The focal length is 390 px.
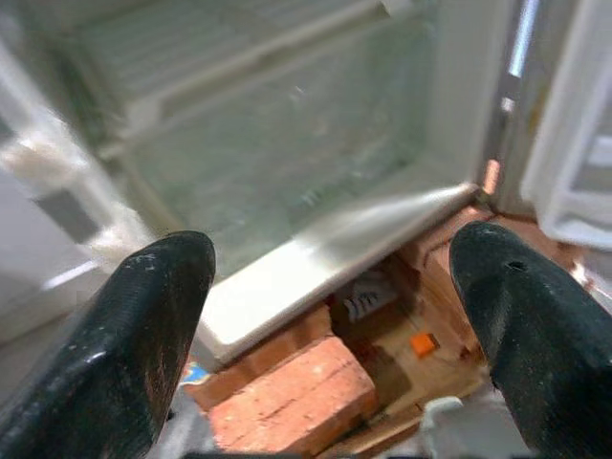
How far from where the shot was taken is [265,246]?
0.516m

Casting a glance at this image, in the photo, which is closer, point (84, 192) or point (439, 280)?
point (84, 192)

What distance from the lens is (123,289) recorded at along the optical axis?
0.216ft

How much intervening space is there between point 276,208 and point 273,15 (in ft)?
0.708

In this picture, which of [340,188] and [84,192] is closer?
[84,192]

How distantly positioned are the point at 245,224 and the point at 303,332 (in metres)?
0.170

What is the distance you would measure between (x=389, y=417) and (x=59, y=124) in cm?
55.3

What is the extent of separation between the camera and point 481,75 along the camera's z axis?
0.438 meters

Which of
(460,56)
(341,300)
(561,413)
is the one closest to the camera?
(561,413)

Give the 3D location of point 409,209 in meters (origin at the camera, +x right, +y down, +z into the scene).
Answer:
(0.139, -0.031, 0.532)

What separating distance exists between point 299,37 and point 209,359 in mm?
355

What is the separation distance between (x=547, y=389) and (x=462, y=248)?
0.127 feet

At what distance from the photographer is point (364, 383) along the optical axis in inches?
20.06

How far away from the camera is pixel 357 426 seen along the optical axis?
0.571 meters

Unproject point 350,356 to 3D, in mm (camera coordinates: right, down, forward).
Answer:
(58, 169, 535)

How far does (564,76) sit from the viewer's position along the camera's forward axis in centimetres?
35.4

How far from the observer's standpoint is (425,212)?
525mm

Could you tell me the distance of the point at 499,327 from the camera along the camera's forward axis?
0.252 ft

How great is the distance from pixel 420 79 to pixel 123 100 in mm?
352

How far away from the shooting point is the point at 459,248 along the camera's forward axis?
0.098 m

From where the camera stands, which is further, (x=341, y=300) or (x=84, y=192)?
(x=341, y=300)

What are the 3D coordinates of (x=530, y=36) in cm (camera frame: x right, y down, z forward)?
(21.5, -19.0, 37.4)

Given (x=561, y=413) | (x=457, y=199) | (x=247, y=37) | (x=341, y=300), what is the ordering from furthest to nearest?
(x=341, y=300), (x=457, y=199), (x=247, y=37), (x=561, y=413)
